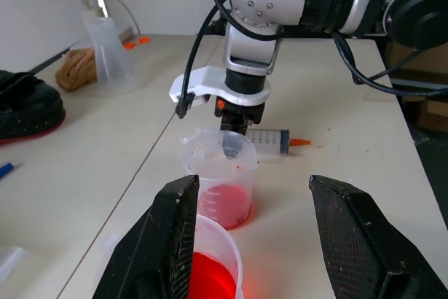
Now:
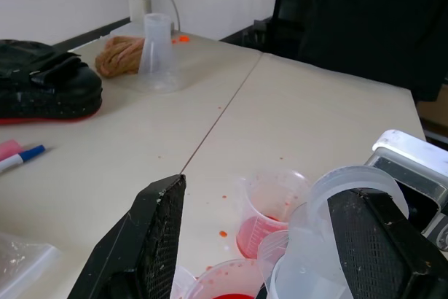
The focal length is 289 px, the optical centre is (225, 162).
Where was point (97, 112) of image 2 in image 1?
[62, 124]
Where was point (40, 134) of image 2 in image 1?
[7, 154]
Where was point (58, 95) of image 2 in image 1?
[17, 114]
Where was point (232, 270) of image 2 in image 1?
hidden
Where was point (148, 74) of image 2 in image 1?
[107, 78]
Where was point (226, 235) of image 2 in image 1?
hidden
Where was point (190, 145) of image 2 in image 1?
[151, 136]
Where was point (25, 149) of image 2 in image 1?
out of view
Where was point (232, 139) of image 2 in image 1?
[192, 123]
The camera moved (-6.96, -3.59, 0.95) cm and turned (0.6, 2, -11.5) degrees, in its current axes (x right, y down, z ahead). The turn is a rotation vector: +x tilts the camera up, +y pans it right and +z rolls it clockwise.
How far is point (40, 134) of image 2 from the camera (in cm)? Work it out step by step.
Same point in image 1: (7, 154)
Lens distortion: small
Corrected for the turn = (7, 154) rotated by (-0.6, -2, 11.5) degrees = (-3, 111)
Parallax in x = -3 - 40 = -43 px
Pixels from centre = -3 - 225 = -228 px
Depth = (focal length · move right - pixels from centre · move ahead) / parallax = (289 · (-6.96) - (-228) · 0.95) / (-43) = (-2011.44 - (-216.6)) / (-43) = -1794.84 / (-43) = 41.7 cm
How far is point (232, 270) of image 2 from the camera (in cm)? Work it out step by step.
Same point in image 1: hidden, so can't triangulate
Depth by eye ≈ 20.8 cm
